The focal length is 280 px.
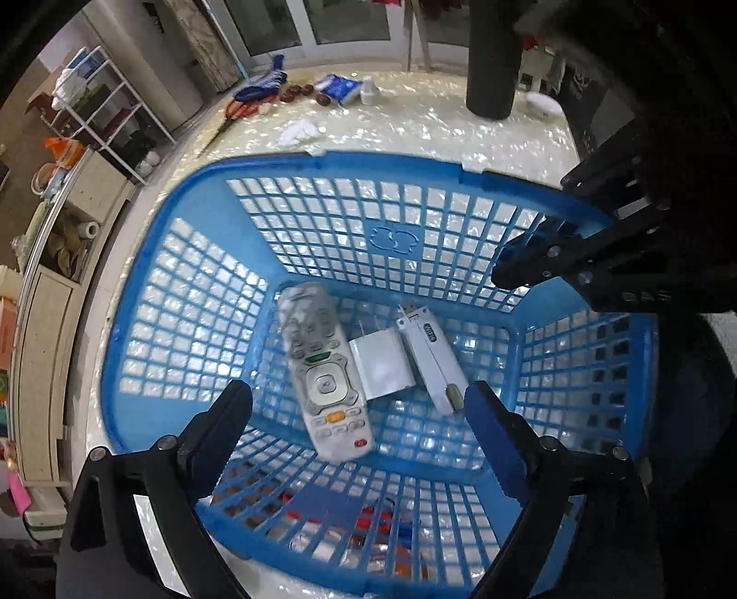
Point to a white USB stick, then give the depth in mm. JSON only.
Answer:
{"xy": [431, 360], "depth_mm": 199}

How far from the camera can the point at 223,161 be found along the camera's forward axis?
0.131 m

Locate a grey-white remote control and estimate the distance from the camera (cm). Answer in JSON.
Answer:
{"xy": [323, 373], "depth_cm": 19.3}

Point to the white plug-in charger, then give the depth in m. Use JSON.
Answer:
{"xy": [380, 367], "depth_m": 0.193}

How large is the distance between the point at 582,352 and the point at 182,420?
255 mm

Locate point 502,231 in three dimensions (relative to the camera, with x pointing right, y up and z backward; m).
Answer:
(0.078, 0.041, -0.139)

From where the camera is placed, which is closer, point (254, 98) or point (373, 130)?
point (373, 130)

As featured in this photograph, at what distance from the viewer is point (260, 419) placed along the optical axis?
0.214 meters

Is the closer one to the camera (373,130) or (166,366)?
(166,366)

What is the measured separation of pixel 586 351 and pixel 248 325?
25.0cm

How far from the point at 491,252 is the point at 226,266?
0.595 feet

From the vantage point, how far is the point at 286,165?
121 millimetres

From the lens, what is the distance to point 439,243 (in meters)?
0.155

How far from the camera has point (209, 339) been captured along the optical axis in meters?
0.187

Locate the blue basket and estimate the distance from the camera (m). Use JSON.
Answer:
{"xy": [152, 286], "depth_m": 0.136}

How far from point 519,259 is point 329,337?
0.448 ft

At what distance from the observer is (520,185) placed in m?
0.099

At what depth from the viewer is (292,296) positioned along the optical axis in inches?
8.65

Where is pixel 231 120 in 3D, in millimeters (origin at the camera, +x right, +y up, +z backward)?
(-217, 310, -361)

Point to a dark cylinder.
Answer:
(491, 60)

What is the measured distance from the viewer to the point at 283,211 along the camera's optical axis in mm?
164
